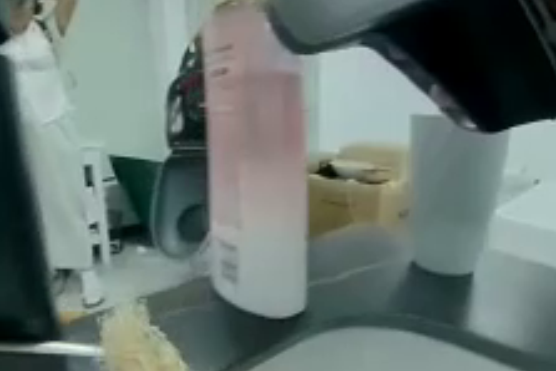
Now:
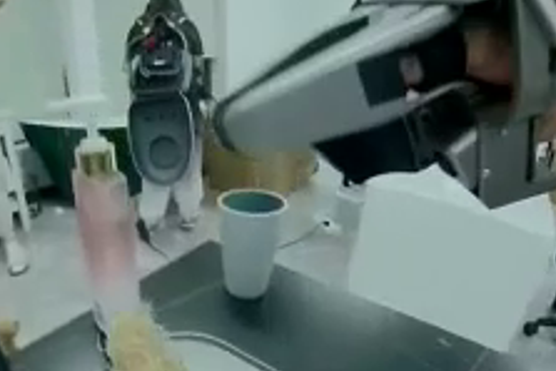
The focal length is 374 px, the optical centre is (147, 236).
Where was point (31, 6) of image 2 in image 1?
[128, 51]
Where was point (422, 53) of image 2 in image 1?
moved
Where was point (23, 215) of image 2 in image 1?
[104, 249]
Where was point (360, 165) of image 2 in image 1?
moved
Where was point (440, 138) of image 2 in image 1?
moved
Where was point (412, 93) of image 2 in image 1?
moved
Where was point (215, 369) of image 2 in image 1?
out of view
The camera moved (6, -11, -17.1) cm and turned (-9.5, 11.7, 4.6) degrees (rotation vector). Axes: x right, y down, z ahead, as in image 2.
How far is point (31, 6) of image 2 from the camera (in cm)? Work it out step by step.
In image 1: (128, 51)
Lens distortion: too large to triangulate
Estimated depth ~ 261.4 cm
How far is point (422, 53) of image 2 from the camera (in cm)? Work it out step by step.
In image 1: it moved, so can't triangulate
Estimated depth ~ 12.1 cm
